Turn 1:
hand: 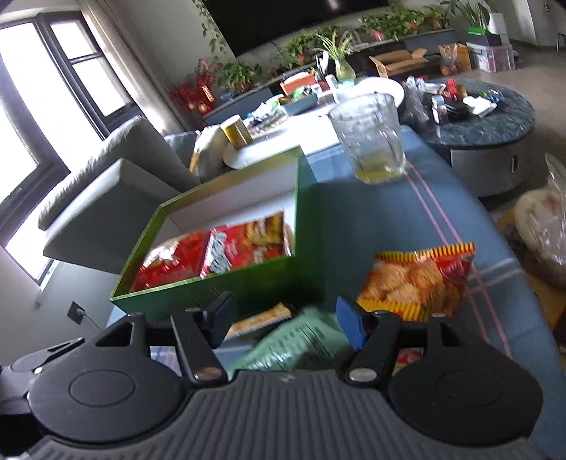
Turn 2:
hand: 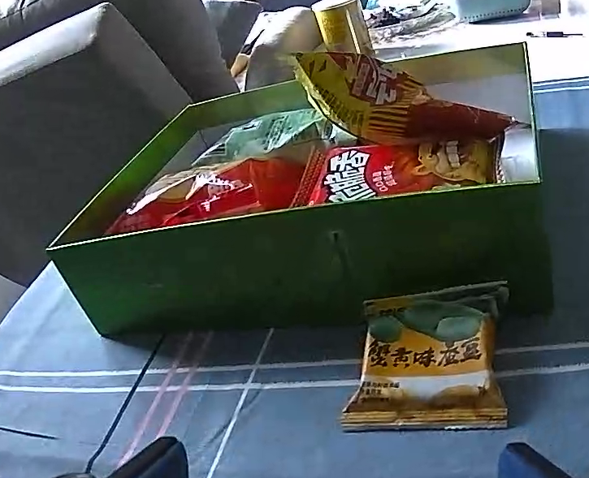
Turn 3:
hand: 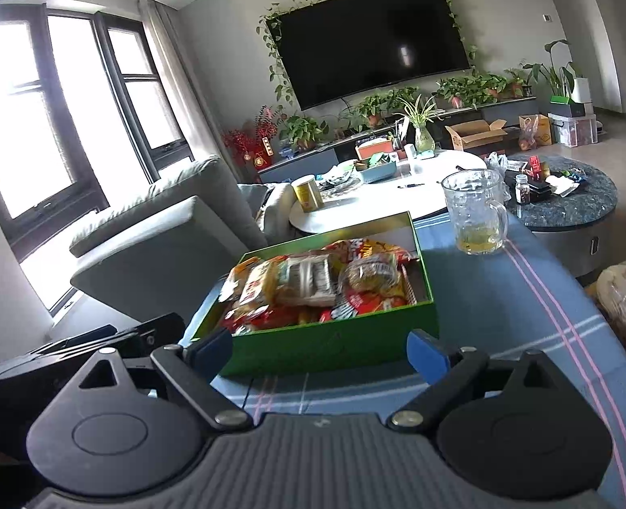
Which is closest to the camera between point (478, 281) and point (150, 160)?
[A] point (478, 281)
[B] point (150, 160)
[A] point (478, 281)
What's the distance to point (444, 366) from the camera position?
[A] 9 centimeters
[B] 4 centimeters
[A] 9 centimeters
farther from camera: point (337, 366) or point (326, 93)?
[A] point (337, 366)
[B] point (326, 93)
[B] point (326, 93)
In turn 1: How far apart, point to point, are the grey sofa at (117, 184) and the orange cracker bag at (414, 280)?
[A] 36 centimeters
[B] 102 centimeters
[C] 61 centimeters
[C] 61 centimeters
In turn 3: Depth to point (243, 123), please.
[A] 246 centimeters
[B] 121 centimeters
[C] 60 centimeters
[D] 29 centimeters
[A] 246 centimeters
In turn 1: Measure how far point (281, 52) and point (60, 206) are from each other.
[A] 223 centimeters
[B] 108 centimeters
[A] 223 centimeters
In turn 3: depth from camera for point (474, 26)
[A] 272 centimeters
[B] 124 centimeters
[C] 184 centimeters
[C] 184 centimeters
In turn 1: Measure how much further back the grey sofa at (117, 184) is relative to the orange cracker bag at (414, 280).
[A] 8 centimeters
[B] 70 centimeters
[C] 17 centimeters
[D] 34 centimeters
[D] 34 centimeters
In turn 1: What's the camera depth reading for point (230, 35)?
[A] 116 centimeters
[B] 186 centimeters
[B] 186 centimeters
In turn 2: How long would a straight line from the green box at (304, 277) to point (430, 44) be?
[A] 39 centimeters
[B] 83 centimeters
[B] 83 centimeters
